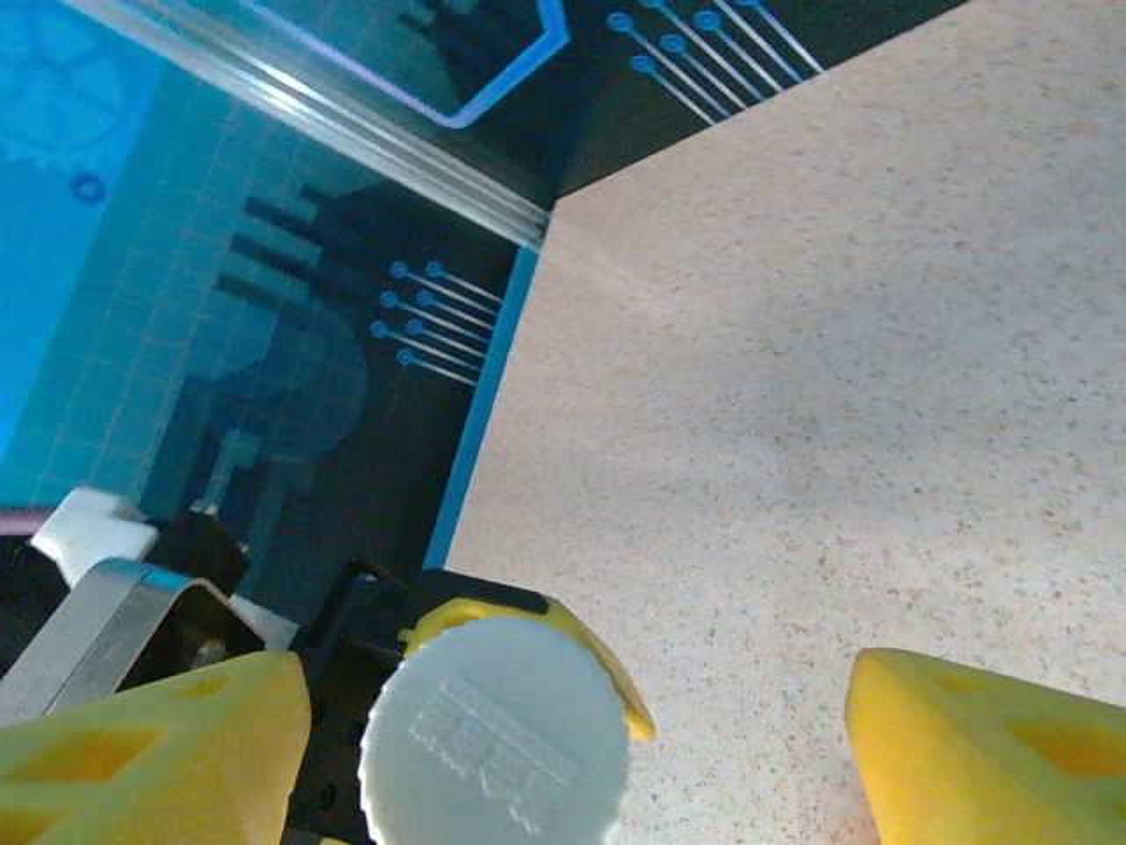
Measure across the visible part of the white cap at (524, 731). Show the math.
Actual size ≈ 4.0 cm
Edge pixels: (366, 731), (627, 731)
Apparent size = 627 - 366 = 261 px
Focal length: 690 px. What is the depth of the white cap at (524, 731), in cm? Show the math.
Depth = focal length × actual size / apparent size = 690 × 4.0 / 261 = 10.6 cm
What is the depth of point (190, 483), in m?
0.683
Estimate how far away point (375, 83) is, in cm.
69.2
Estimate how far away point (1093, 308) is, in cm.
30.2
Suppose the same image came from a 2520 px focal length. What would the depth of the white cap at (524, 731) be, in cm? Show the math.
Depth = focal length × actual size / apparent size = 2520 × 4.0 / 261 = 38.6 cm
